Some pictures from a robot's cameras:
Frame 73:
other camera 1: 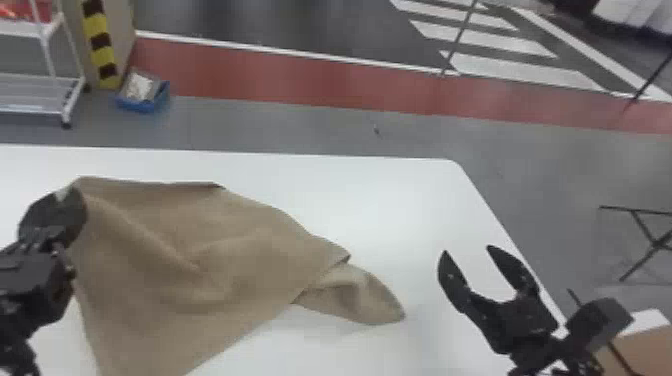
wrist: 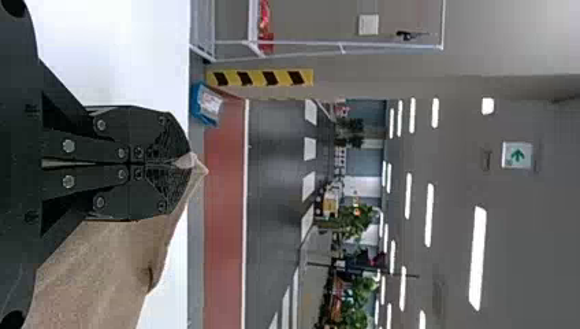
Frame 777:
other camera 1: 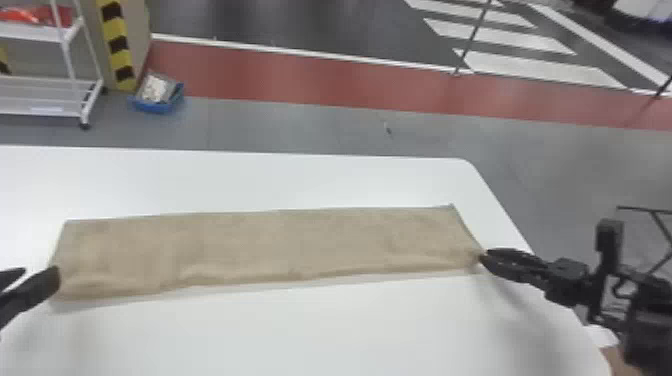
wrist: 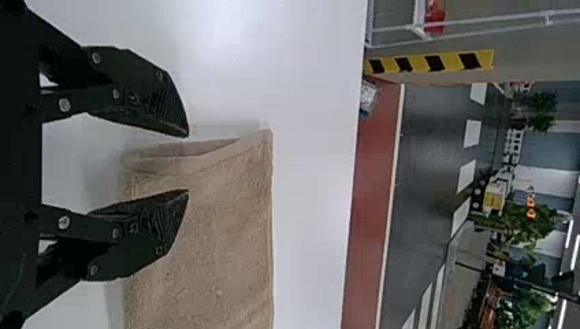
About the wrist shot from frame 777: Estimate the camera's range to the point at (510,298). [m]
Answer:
It's roughly 10.60 m from the lens.
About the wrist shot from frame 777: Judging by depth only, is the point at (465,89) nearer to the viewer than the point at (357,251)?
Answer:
No.
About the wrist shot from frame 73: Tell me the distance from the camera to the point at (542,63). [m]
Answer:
Around 1.73 m.
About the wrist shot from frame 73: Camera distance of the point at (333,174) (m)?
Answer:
It's roughly 14.12 m from the lens.
